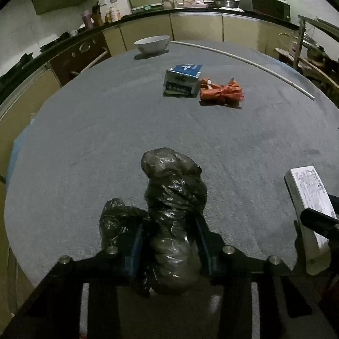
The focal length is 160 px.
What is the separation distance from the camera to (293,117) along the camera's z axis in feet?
0.662

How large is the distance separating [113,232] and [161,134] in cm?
14.1

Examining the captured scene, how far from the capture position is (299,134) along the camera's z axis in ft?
0.600

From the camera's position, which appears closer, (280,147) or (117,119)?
(280,147)

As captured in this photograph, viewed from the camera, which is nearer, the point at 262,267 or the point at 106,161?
the point at 262,267

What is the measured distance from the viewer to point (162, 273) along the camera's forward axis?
8.3 cm

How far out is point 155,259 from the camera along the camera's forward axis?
0.090 m

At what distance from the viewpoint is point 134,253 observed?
0.076 metres

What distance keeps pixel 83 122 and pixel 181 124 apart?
0.182 meters

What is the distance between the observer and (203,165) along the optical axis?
17.5 centimetres

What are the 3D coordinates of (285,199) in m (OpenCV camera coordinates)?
(0.128, 0.030, 0.139)

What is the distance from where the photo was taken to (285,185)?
0.482ft

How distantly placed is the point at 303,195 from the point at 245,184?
0.069 m

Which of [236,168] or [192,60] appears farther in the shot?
[192,60]

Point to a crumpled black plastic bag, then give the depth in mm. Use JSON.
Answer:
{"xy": [173, 209], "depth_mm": 107}

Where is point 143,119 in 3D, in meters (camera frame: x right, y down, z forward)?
(-0.039, -0.077, 0.233)

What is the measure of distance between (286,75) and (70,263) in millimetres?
534

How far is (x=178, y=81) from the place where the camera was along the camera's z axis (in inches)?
9.14
